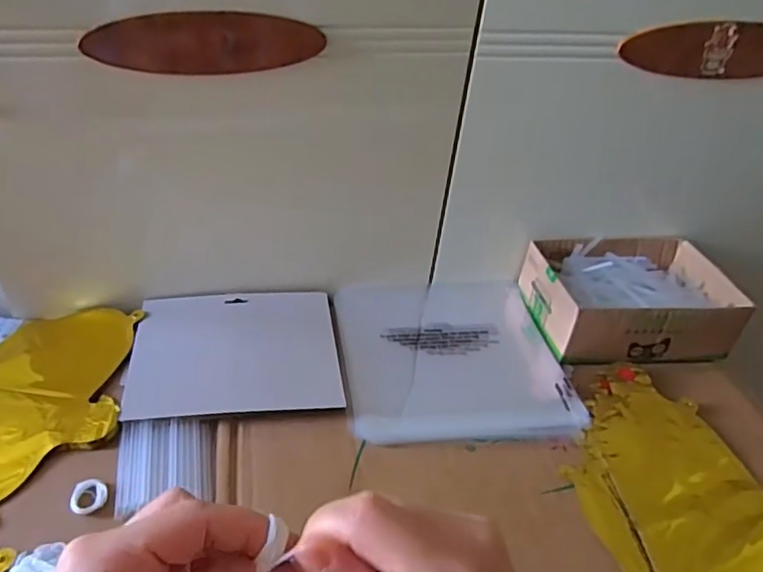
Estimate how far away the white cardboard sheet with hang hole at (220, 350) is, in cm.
57.1
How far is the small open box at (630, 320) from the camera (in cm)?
62.4
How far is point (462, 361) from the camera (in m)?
0.591
